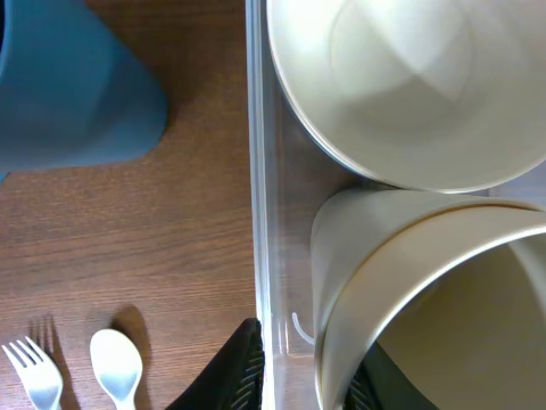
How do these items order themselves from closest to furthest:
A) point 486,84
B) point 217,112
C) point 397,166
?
point 397,166
point 486,84
point 217,112

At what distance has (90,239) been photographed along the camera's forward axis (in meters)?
0.272

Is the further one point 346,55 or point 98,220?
point 98,220

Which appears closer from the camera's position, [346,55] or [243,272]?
[346,55]

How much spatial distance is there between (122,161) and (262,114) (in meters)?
0.102

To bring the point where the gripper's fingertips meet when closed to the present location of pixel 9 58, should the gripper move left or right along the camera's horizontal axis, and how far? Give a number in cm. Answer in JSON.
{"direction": "left", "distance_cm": 7.3}

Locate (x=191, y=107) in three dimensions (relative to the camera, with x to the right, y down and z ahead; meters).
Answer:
(-0.056, -0.068, 0.262)

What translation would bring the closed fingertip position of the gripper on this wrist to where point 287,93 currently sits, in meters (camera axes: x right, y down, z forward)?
(-0.001, -0.084, 0.072)

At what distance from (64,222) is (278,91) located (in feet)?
0.577

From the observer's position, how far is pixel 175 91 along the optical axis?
262 millimetres

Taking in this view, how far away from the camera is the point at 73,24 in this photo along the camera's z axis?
0.126m

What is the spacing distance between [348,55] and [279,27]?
3.16 inches

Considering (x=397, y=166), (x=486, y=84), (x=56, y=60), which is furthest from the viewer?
(x=486, y=84)

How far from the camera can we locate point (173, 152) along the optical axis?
0.870 feet

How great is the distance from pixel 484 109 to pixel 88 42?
21.1cm

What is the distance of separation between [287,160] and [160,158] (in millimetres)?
88

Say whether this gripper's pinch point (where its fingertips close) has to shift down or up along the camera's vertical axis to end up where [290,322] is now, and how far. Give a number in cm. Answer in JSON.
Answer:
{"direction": "down", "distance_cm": 5.3}

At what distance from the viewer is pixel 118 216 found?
0.885ft

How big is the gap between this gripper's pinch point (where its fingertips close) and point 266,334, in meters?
0.190

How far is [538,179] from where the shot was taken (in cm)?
26.0

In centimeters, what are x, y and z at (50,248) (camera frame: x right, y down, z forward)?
(-15.6, 3.1, 27.3)

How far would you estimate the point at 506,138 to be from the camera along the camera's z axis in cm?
19.4

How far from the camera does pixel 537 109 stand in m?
0.187

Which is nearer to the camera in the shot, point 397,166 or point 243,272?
point 397,166

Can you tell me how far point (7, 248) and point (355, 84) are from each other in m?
0.265

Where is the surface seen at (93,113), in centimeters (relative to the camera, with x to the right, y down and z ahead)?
(-7.1, -3.7, 15.4)

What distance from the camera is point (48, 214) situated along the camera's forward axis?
271mm
